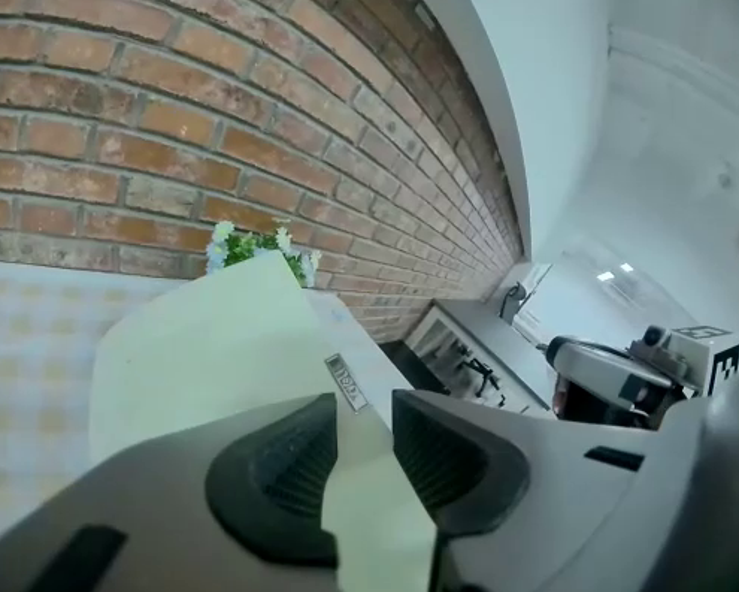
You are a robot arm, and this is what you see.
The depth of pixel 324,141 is 36cm.
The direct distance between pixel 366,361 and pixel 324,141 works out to 45cm.
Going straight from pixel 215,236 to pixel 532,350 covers 205cm.
